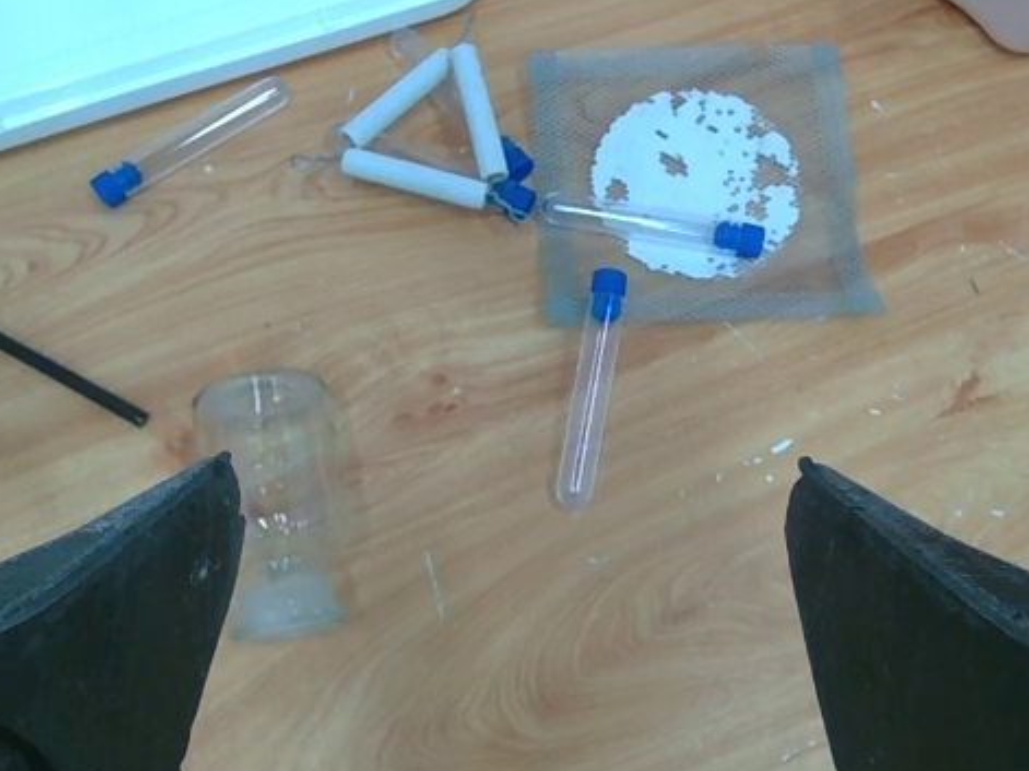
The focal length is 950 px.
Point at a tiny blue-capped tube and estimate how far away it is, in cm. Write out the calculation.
Position in the image: (586, 418)
Endpoints: (571, 508), (613, 267)
Span in the image = sqrt((613 - 571)^2 + (508 - 267)^2) = 245 px
True span: about 8.6 cm
Distance = focal length * true span / span in the image = 950 * 8.6 / 245 = 33.3 cm
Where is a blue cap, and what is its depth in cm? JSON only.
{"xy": [735, 236], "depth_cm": 35.6}
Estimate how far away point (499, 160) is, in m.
0.350
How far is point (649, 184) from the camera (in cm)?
37.4
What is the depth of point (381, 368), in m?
0.343
